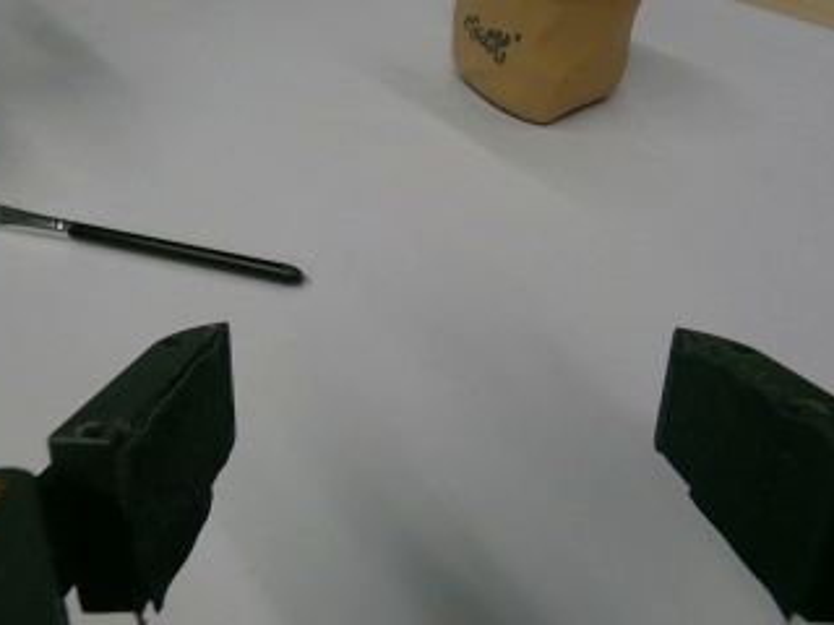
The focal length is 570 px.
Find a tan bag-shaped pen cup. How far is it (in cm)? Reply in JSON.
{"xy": [538, 48], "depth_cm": 23.7}
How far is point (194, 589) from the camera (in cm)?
14.8
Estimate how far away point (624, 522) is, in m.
0.149
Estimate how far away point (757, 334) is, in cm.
18.2
